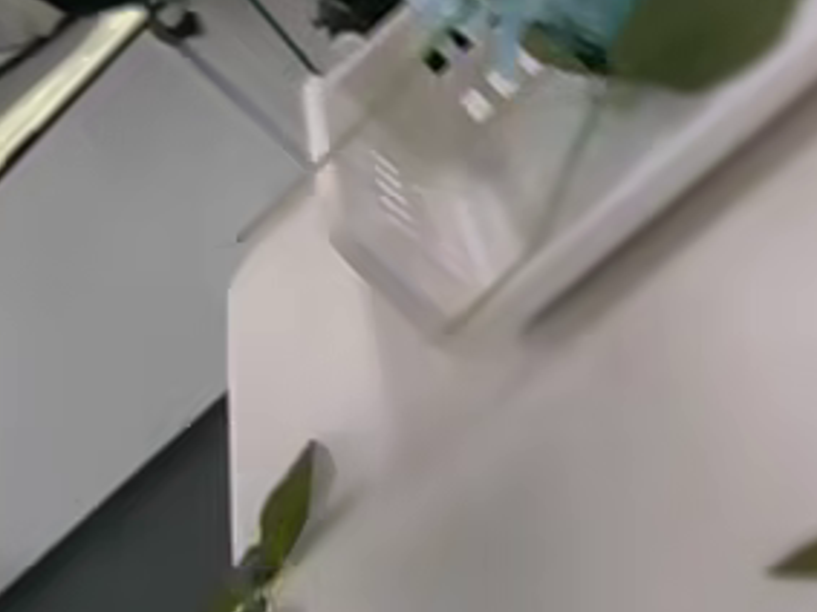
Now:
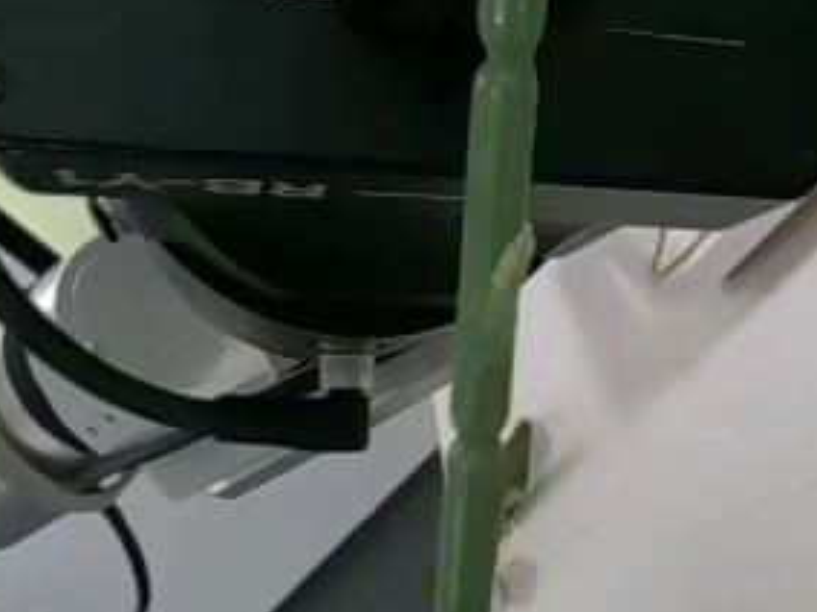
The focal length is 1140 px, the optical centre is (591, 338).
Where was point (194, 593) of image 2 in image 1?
[7, 493]
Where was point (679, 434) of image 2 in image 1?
[457, 498]
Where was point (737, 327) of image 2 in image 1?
[525, 385]
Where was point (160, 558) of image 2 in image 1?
out of view
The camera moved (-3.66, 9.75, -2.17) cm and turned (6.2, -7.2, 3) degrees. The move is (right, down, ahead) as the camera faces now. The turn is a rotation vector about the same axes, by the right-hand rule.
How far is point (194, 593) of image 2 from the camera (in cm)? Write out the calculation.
Match in image 1: (7, 493)
Lens distortion: small
Without the rotation = (7, 493) rotated by (-6.2, 7.2, -3) degrees = (179, 635)
Parallax in y = 635 - 593 = 42 px
Pixels from centre = 635 - 338 = 297 px
Depth = (focal length · move down - pixels from centre · move ahead) / parallax = (1140 · 9.75 - 297 · (-2.17)) / 42 = (11115 - (-644.49)) / 42 = 11759.49 / 42 = 280.0 cm
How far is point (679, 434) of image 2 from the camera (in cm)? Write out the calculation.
Match in image 1: (457, 498)
Lens distortion: small
Without the rotation = (457, 498) rotated by (-6.2, 7.2, -3) degrees = (612, 628)
Parallax in y = 628 - 434 = 194 px
Pixels from centre = 628 - 338 = 290 px
Depth = (focal length · move down - pixels from centre · move ahead) / parallax = (1140 · 9.75 - 290 · (-2.17)) / 194 = (11115 - (-629.3)) / 194 = 11744.3 / 194 = 60.5 cm
